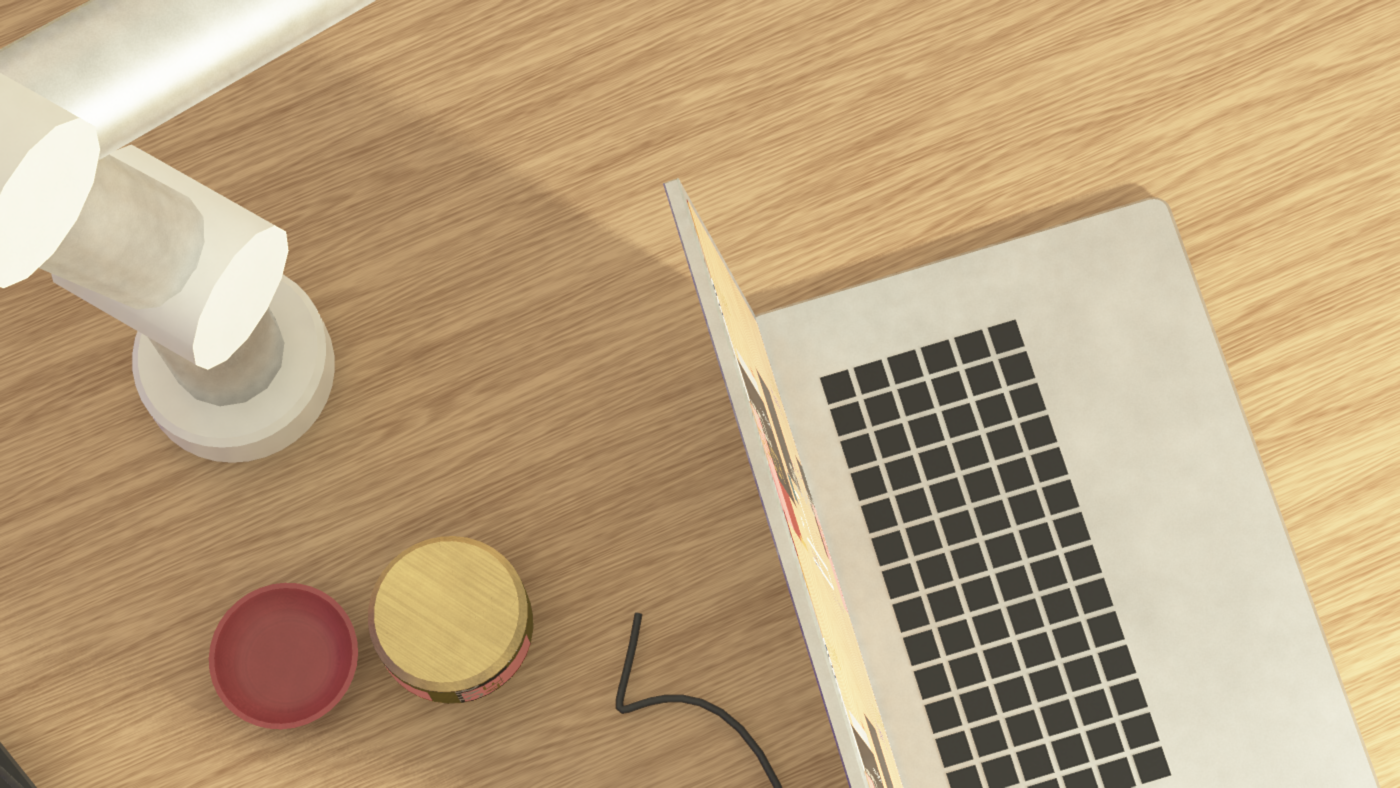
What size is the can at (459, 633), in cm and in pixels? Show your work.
Physical size ≈ 8.8 cm
Edge pixels: (408, 548), (493, 690)
Size in the image = √((493 − 408)² + (690 − 548)²) = 165 px
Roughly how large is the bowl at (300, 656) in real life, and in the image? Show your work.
Physical size ≈ 7.9 cm
Edge pixels: (209, 656), (357, 656)
Size in the image = 357 − 209 = 148 px
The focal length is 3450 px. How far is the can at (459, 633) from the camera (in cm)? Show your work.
Distance = focal length × physical size / size in the image = 3450 × 8.8 / 165 = 184.0 cm
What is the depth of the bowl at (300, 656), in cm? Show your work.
Distance = focal length × physical size / size in the image = 3450 × 7.9 / 148 = 184.2 cm
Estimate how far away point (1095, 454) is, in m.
1.844
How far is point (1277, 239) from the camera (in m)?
1.888
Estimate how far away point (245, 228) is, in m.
1.706
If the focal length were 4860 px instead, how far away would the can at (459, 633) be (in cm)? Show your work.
Distance = focal length × physical size / size in the image = 4860 × 8.8 / 165 = 259.2 cm
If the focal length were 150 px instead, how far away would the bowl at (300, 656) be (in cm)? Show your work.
Distance = focal length × physical size / size in the image = 150 × 7.9 / 148 = 8.0 cm
